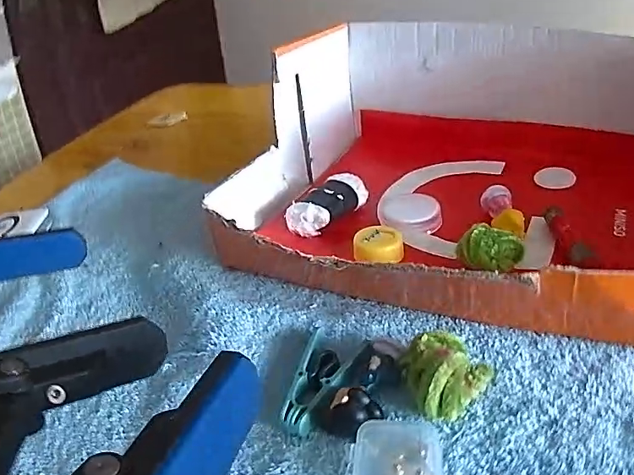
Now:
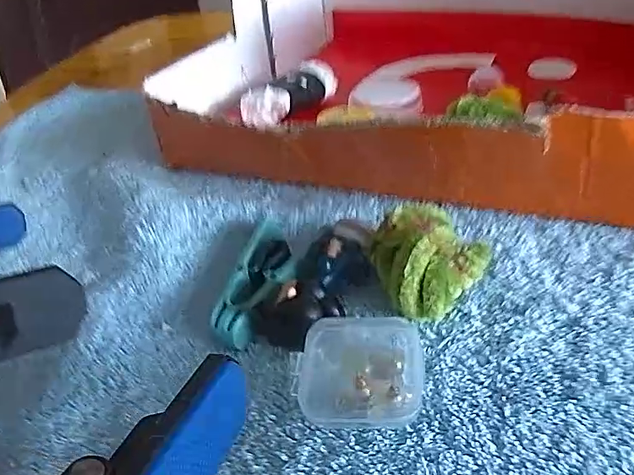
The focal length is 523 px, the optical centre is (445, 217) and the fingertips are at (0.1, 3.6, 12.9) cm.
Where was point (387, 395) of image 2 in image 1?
out of view
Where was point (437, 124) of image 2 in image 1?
[453, 275]
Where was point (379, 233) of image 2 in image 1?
[409, 355]
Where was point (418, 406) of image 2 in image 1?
out of view
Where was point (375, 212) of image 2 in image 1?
[403, 324]
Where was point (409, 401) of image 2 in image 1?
out of view
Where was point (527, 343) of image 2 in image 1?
[517, 438]
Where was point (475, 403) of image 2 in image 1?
out of view
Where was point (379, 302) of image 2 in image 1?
[409, 404]
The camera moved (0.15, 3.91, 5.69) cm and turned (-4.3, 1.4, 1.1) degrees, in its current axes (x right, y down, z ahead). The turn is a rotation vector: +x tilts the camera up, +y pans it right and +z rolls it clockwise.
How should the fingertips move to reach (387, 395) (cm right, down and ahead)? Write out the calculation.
Same point in image 1: out of view, so can't triangulate
Depth by eye ≈ 13.3 cm
Right of the camera ≈ -1.5 cm
Down from the camera ≈ 4.7 cm
From the fingertips = (right, down, depth) − fingertips = (-1.5, 4.7, 13.3) − (0.1, 3.6, 12.9) = (-1.6, 1.1, 0.4) cm
Between the fingers? maybe
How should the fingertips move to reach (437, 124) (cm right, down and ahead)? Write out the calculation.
Same point in image 1: (453, 275)
Lens distortion: small
Without the rotation = (453, 275) rotated by (4.3, -1.4, -1.1) degrees = (441, 235)
Shift in y = 235 − 124 = 111 px
Pixels from centre = 235 − 217 = 18 px
Depth = (focal length × move down − pixels from centre × move ahead) / shift = (523 × 3.91 − 18 × 5.69) / 111 = (2044.93 − 102.42) / 111 = 1942.51 / 111 = 17.5 cm
Right of the camera = (x − centre x) × depth / focal length = (437 − 445) × 17.5 / 523 = -0.3 cm
Down from the camera = (y − centre y) × depth / focal length = (124 − 217) × 17.5 / 523 = -3.1 cm
From the fingertips = (right, down, depth) − fingertips = (-0.3, -3.1, 17.5) − (0.1, 3.6, 12.9) = (-0.4, -6.7, 4.6) cm
Between the fingers? no
